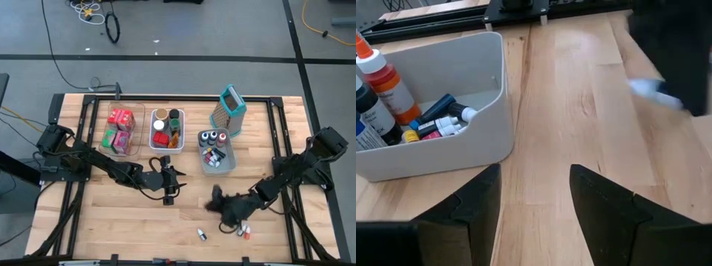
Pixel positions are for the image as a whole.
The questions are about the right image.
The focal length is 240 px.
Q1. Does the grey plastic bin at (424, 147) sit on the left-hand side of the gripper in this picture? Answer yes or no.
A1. Yes.

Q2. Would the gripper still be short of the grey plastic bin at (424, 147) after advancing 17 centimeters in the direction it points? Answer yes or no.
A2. No.

